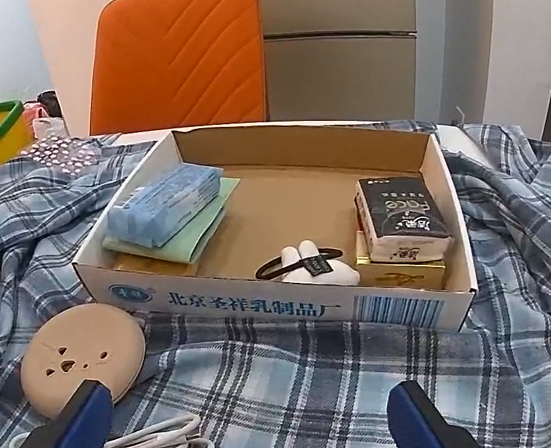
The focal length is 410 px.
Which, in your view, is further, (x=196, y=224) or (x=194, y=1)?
(x=194, y=1)

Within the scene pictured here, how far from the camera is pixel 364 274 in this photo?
9.60 inches

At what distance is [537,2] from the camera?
0.86 metres

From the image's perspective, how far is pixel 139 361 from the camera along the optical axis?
8.05 inches

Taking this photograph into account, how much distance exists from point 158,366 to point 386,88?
3.352 ft

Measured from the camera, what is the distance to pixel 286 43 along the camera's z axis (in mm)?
997

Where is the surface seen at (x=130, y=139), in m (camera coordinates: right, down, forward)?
(-0.185, -0.114, 0.497)

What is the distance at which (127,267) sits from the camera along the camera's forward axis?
26.0 centimetres

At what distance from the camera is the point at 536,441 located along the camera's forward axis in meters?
0.16

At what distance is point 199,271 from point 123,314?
2.61 inches

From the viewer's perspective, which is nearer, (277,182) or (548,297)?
(548,297)

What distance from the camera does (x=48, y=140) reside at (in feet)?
1.44

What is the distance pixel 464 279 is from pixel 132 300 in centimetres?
20.1

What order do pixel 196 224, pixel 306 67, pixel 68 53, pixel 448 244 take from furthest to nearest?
1. pixel 68 53
2. pixel 306 67
3. pixel 196 224
4. pixel 448 244

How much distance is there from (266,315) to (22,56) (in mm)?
3477

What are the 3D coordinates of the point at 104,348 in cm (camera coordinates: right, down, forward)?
(-9.7, 6.9, 20.7)

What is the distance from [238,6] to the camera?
0.57 m

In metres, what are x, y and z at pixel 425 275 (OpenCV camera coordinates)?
(0.092, 0.030, 0.236)

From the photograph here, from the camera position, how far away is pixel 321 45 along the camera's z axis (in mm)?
990

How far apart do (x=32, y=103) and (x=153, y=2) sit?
2.67 metres

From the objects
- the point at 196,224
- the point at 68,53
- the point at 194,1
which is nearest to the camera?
the point at 196,224

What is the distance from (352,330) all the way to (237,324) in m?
0.07

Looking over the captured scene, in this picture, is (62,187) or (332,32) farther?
(332,32)
